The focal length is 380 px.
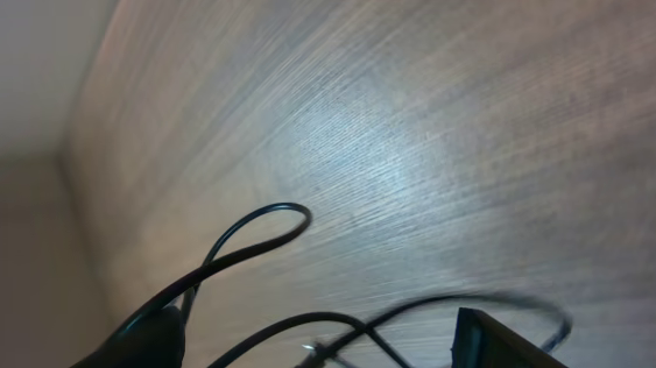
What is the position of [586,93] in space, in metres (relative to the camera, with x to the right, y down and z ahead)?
(0.128, -0.045, 0.187)

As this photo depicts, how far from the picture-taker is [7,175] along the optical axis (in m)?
0.743

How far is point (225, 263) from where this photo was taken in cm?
43.9

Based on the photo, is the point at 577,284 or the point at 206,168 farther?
the point at 206,168

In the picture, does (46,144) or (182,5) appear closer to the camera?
(182,5)

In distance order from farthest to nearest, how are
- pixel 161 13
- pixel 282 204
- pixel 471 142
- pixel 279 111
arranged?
1. pixel 161 13
2. pixel 282 204
3. pixel 279 111
4. pixel 471 142

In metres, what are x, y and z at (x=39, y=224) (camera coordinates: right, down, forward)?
(-0.587, 0.082, 0.754)

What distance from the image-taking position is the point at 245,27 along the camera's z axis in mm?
339

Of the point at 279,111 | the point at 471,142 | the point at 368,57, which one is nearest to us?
the point at 471,142

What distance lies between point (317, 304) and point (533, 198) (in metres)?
0.211

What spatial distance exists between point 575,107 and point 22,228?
0.919 metres

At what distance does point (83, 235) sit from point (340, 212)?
0.728 meters

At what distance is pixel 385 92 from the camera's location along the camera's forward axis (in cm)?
26.0

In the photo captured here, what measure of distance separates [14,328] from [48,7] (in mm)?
578

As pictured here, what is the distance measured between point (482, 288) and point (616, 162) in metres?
0.105

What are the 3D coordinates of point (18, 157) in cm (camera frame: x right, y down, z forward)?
(-63.8, -5.4, 76.4)

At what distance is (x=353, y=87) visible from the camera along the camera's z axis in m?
0.276

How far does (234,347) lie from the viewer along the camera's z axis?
46.3cm

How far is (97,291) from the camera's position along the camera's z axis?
31.06 inches

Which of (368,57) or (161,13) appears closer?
(368,57)

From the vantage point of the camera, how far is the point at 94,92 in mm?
601

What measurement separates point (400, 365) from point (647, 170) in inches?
8.38

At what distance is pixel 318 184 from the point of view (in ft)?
1.040
